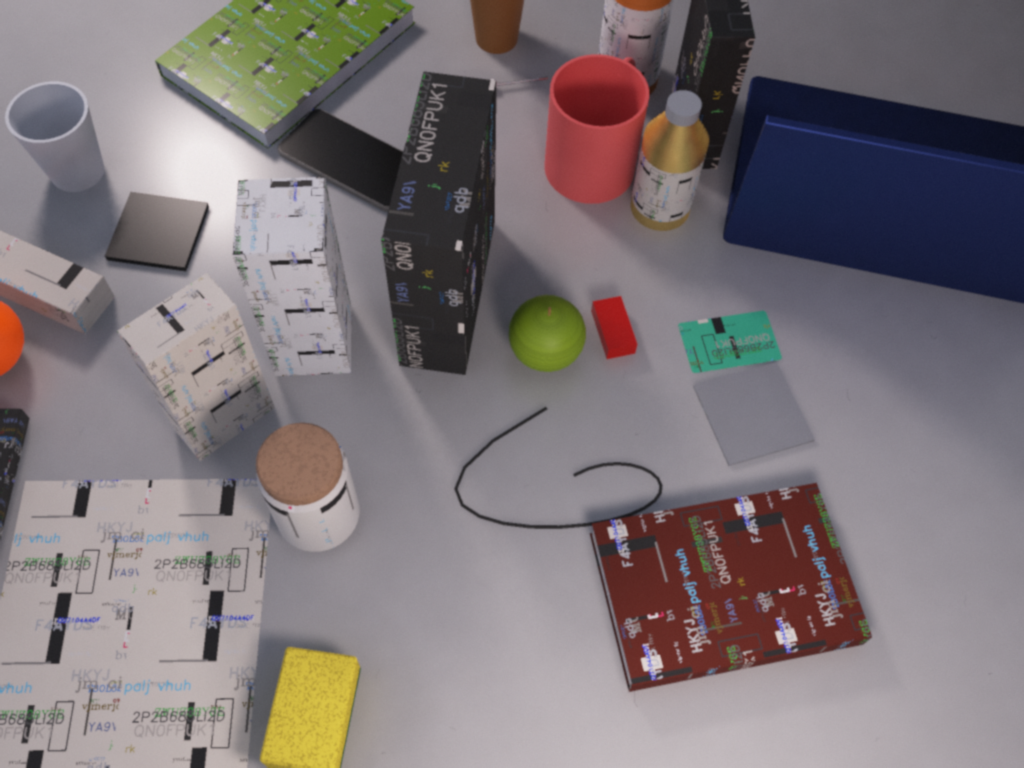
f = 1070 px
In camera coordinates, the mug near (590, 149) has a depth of 993mm.
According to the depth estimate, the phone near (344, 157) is 1073mm from the camera.
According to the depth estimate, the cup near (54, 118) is 1039mm from the camera.
